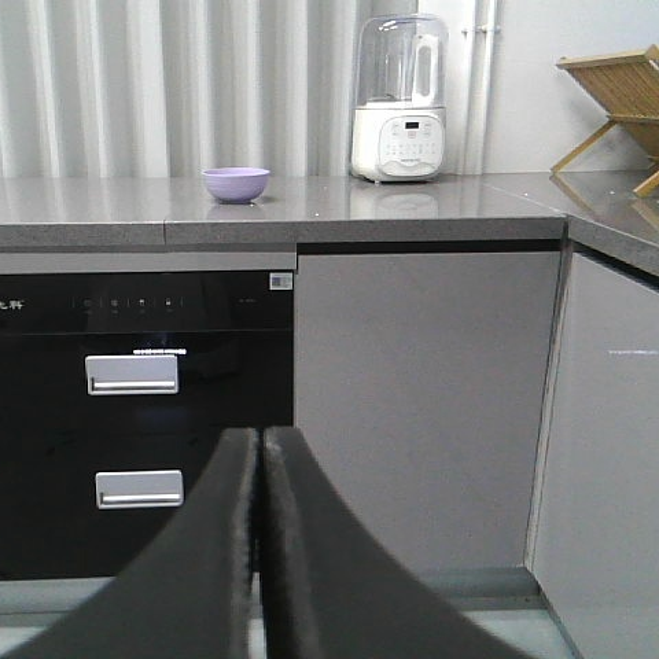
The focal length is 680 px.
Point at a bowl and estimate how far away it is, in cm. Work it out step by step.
Pixel: (236, 184)
Edge pixels: (206, 186), (267, 186)
Size in the image = 267 − 206 = 61 px
True size ≈ 11.5 cm
Depth = focal length × true size / size in the image = 680 × 11.5 / 61 = 128.2 cm
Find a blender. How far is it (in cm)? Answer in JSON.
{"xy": [401, 99], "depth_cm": 156.3}
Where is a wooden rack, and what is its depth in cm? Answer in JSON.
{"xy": [634, 99], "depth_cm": 144.7}
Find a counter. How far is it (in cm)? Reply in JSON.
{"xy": [374, 227], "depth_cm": 114.4}
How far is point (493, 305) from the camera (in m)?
1.20
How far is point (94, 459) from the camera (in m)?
1.28
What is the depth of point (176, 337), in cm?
120.9
